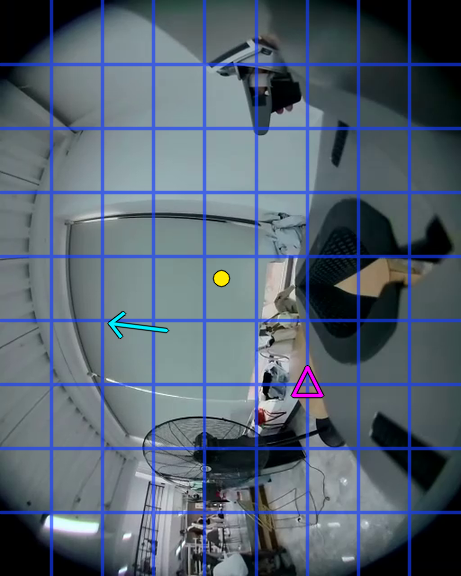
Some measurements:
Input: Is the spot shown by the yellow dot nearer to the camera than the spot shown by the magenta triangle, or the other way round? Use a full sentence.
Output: Comparing how far the spot shown by the magenta triangle and the spot shown by the yellow dot are from the camera, the nearer is the spot shown by the magenta triangle.
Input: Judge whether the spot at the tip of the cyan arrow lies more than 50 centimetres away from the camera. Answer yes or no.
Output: yes
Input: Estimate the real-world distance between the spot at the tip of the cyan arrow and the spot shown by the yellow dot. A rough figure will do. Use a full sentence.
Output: The Euclidean distance from the spot at the tip of the cyan arrow to the spot shown by the yellow dot measures 113 centimetres.
